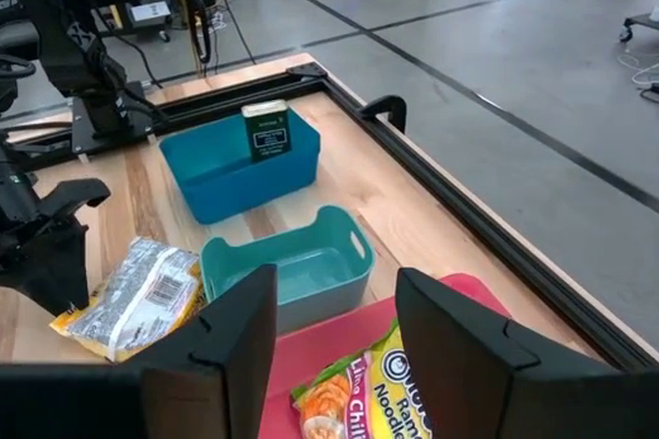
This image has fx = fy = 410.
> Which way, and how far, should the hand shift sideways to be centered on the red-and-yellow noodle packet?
2.8 cm to the right
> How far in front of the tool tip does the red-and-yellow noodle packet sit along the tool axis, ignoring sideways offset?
12.2 cm
